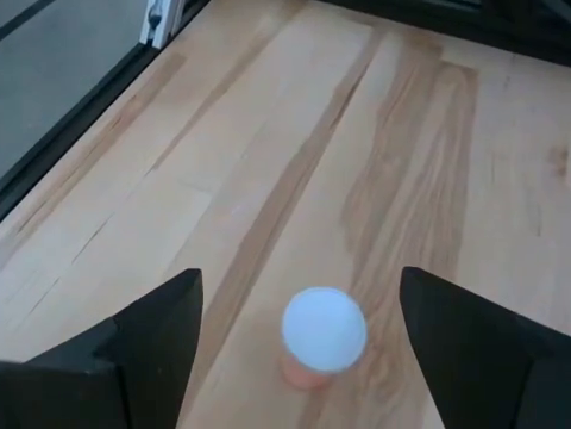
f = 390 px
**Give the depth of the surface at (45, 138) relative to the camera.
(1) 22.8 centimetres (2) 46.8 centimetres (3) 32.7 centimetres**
1

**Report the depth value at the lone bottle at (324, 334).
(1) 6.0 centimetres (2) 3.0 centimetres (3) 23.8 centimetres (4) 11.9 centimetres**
4

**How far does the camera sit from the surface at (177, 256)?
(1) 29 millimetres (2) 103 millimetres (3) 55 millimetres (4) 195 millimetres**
4

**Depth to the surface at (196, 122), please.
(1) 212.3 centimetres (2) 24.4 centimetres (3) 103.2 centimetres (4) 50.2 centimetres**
2

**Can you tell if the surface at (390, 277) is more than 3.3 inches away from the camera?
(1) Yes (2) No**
1

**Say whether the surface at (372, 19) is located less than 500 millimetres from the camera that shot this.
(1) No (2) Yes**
2

